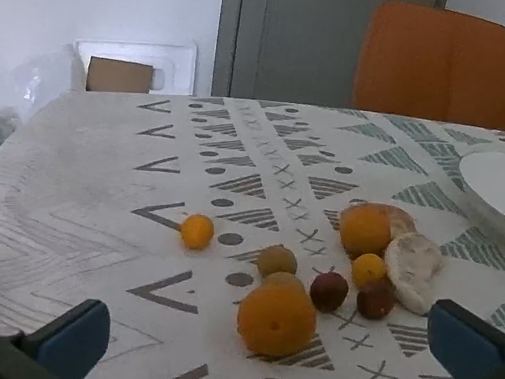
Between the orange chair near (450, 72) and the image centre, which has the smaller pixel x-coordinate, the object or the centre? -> the centre
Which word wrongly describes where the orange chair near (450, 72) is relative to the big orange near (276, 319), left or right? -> left
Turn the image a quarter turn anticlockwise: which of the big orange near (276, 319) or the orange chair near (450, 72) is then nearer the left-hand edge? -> the orange chair
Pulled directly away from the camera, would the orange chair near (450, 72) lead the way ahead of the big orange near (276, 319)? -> yes
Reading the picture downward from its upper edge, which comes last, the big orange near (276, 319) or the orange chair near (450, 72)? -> the big orange
